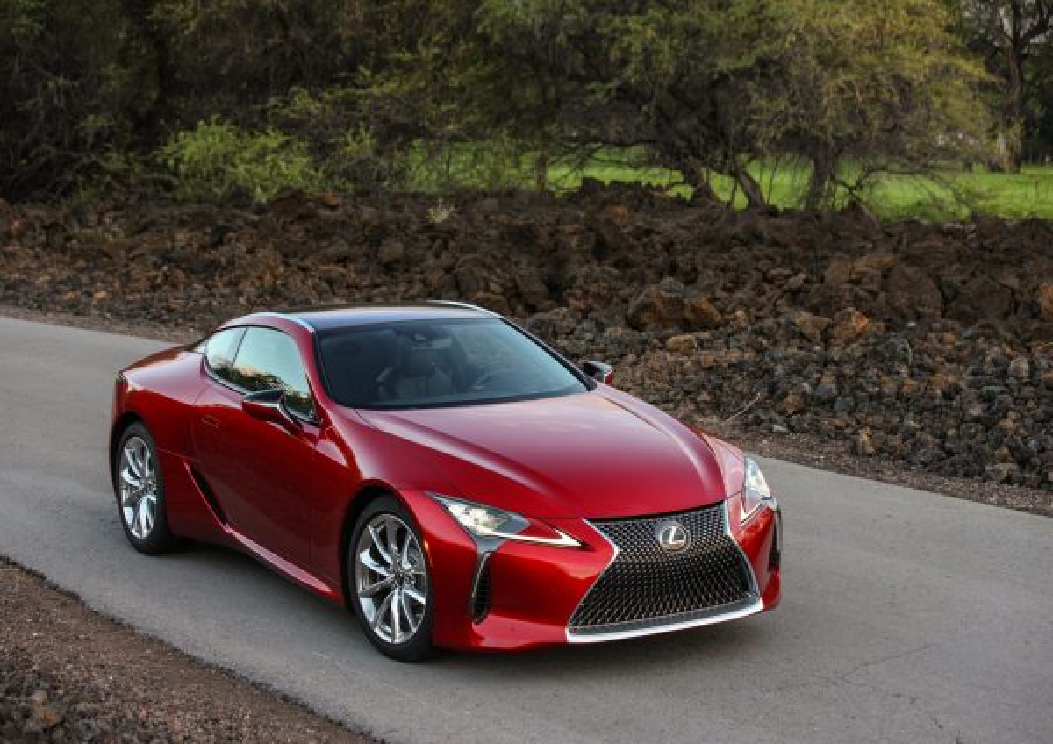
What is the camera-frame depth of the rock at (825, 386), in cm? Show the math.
Edge pixels: (825, 370), (825, 403)
Physical span across the view ≈ 27.3 cm
Span in pixels = 403 - 370 = 33 px
Focal length ≈ 1720 px
Depth = focal length · physical span / span in pixels = 1720 · 27.3 / 33 = 1422.9 cm
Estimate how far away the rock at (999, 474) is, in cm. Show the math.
Edge pixels: (983, 472), (1019, 472)
Physical span across the view ≈ 24.7 cm
Span in pixels = 1019 - 983 = 36 px
Depth = focal length · physical span / span in pixels = 1720 · 24.7 / 36 = 1180.1 cm
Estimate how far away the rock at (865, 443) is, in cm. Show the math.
Edge pixels: (865, 426), (865, 457)
Physical span across the view ≈ 22.5 cm
Span in pixels = 457 - 426 = 31 px
Depth = focal length · physical span / span in pixels = 1720 · 22.5 / 31 = 1248.4 cm
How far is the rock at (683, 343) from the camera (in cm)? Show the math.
Edge pixels: (665, 344), (698, 344)
Physical span across the view ≈ 31.6 cm
Span in pixels = 698 - 665 = 33 px
Depth = focal length · physical span / span in pixels = 1720 · 31.6 / 33 = 1647.0 cm
